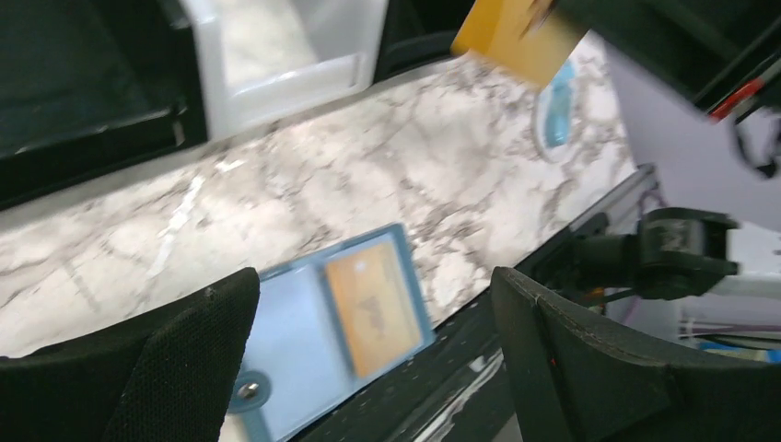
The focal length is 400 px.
In order to align with the card holder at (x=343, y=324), should the arm translate left or right? Tell me briefly. -> I'd say left.
How far apart are the jaw tips and the gold credit card at (x=375, y=310)? Tell me briefly. -> Something like 150 mm.
Tell me how much farther the gripper must advance to line up with the card holder. Tell me briefly. -> Approx. 44 mm.
